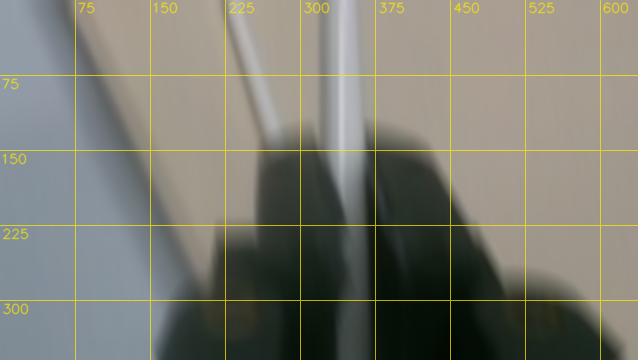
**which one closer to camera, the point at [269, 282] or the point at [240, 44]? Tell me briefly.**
the point at [269, 282]

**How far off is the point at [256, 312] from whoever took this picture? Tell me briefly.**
Maybe 7.1 cm.

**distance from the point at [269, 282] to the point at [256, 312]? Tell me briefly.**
Around 0.7 cm, point to point.

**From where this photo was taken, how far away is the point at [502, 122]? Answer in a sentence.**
The depth is 25.6 cm.

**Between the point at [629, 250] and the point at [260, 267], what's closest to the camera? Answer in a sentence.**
That's the point at [260, 267].

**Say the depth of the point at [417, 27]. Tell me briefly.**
Roughly 26.0 cm.

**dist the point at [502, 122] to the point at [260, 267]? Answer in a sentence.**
I'd say 19.4 cm.

